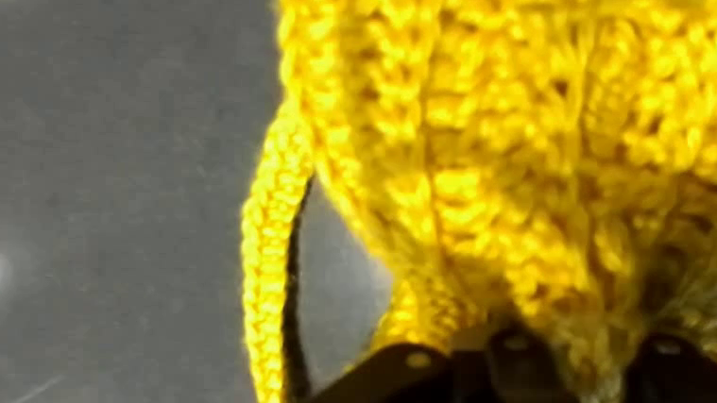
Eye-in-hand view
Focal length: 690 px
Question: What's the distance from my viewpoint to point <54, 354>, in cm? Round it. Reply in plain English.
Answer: Along the camera's viewing axis, point <54, 354> is 23 centimeters out.

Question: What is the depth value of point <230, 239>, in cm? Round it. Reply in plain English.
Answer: The depth of point <230, 239> is 20 centimeters.

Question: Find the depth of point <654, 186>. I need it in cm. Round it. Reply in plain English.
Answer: The estimated depth of point <654, 186> from the camera is 13 centimeters.

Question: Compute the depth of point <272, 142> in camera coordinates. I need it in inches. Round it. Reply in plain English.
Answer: From the viewpoint of this photo, point <272, 142> is 7 inches away.

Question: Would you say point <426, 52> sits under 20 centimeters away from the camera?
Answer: Yep.

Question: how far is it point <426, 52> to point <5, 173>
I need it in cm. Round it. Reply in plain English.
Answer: The direct distance between point <426, 52> and point <5, 173> works out to 16 centimeters.

